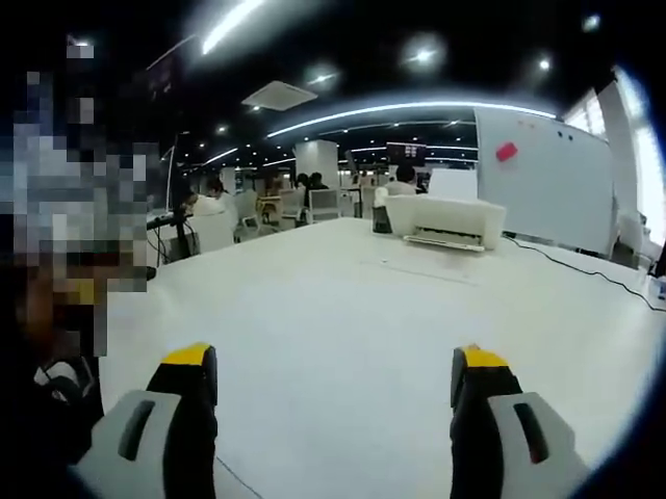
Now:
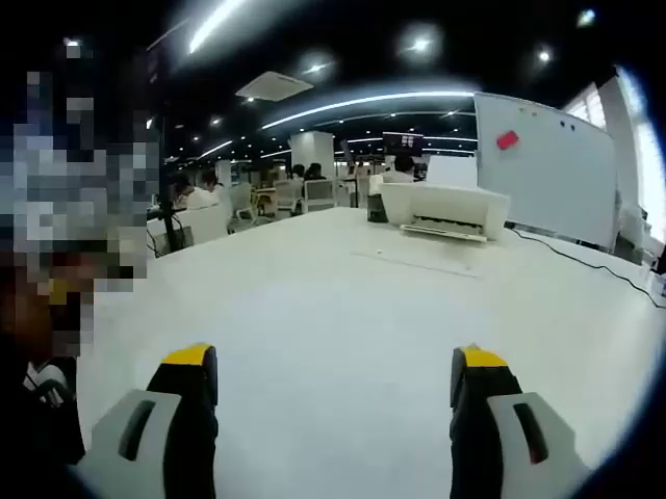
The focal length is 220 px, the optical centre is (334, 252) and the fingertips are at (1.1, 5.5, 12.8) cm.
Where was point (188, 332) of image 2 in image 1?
[196, 333]
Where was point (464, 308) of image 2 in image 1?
[462, 311]
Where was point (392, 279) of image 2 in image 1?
[397, 285]
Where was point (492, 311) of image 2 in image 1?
[487, 313]
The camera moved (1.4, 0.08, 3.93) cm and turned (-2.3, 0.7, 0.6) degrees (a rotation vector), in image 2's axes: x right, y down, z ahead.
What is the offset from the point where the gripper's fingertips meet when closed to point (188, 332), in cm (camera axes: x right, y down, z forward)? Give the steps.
Same point in image 1: (196, 333)
Lens distortion: too large to triangulate
Depth ≈ 22.2 cm
Right of the camera ≈ -18.6 cm
Down from the camera ≈ 10.2 cm
From the fingertips = (right, down, depth) − fingertips = (-18.6, 10.2, 22.2) − (1.1, 5.5, 12.8) = (-19.7, 4.7, 9.4) cm
Between the fingers? no
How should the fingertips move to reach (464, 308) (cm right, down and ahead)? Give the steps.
Same point in image 1: (462, 311)
Lens distortion: too large to triangulate
Depth ≈ 25.9 cm
Right of the camera ≈ 18.1 cm
Down from the camera ≈ 7.7 cm
From the fingertips = (right, down, depth) − fingertips = (18.1, 7.7, 25.9) − (1.1, 5.5, 12.8) = (17.0, 2.2, 13.1) cm
Between the fingers? no
